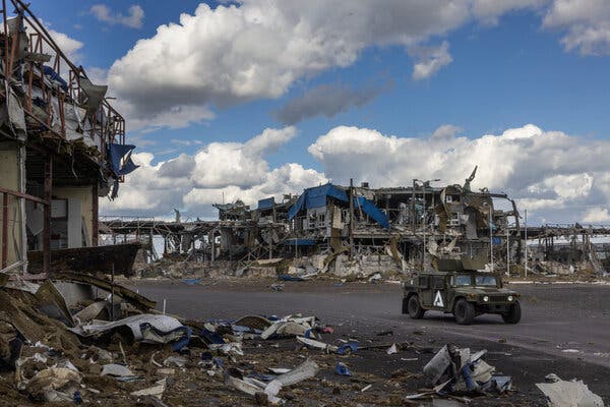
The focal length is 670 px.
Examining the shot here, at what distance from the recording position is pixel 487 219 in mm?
57281

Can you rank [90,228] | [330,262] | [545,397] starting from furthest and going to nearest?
[330,262], [90,228], [545,397]

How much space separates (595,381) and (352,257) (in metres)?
41.8

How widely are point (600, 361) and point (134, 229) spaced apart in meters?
59.7

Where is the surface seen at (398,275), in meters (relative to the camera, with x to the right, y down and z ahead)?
(6.85, 5.28, 49.59)

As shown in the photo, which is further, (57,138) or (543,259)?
(543,259)

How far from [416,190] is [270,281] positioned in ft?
47.4

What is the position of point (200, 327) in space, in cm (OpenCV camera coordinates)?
(-217, 257, 1401)

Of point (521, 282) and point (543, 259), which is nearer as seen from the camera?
point (521, 282)

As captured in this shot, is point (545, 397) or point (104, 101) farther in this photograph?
point (104, 101)

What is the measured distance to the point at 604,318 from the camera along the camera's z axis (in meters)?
21.6

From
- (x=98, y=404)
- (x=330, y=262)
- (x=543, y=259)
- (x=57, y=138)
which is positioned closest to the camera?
(x=98, y=404)

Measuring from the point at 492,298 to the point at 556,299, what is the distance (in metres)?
13.6

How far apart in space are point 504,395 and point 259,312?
1517cm

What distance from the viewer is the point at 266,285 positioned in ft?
149

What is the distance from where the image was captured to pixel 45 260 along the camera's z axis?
17.7m

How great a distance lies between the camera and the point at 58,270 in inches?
746

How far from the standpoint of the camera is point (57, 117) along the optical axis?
1786 cm

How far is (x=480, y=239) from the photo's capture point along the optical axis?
5681cm

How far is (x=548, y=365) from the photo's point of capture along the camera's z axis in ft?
38.4

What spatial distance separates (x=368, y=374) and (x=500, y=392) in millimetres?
2292

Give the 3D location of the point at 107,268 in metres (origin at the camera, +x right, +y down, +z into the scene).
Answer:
(-5.72, 1.87, 19.48)

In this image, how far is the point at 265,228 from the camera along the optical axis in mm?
60969
